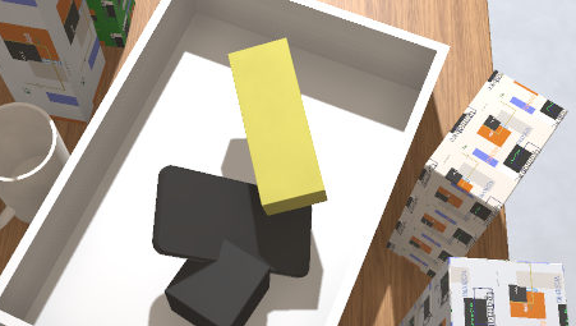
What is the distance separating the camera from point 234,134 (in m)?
0.74

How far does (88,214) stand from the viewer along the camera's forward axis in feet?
2.31

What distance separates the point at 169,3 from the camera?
0.72 metres

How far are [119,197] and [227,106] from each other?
0.455 feet

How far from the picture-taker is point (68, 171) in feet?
2.11

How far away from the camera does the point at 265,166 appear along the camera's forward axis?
64.3cm

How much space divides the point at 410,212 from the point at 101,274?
0.28 m

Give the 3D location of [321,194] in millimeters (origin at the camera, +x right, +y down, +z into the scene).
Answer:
(27, 26, 642)

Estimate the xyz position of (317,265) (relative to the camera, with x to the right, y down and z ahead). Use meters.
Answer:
(0.026, 0.091, 0.692)

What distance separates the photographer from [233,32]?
2.605ft

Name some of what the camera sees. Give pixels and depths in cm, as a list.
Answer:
- mug (15, 154): 70.4 cm
- box (220, 292): 61.5 cm

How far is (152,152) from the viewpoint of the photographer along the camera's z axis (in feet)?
2.40

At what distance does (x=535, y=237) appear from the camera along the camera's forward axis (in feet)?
4.63
